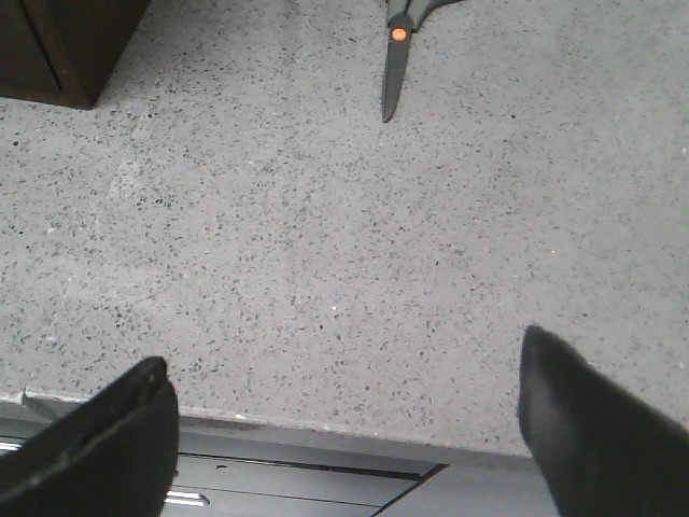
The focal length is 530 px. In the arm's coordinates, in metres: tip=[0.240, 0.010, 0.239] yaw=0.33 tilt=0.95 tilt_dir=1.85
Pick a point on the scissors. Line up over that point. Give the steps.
Scissors: pixel (407, 22)
Where the gripper would land: (334, 494)
Gap right in the image ≈ 0.053 m
Gap up in the image ≈ 0.312 m
Image right, in the arm's axes = (cos(yaw), sin(yaw)) = (cos(0.33), sin(0.33)) = (0.946, 0.324)
Image up, in the arm's axes = (-sin(yaw), cos(yaw)) = (-0.324, 0.946)
Move = gap right × image right + gap up × image up = 0.053 × (0.946, 0.324) + 0.312 × (-0.324, 0.946) = (-0.051, 0.312) m
New position = tip + move = (0.240, 0.010) + (-0.051, 0.312) = (0.189, 0.322) m
Distance to move = √((-0.051)² + 0.312²) = 0.316 m
Lined up to begin with (within 0.02 m)? 0.316 ≥ 0.02, so no
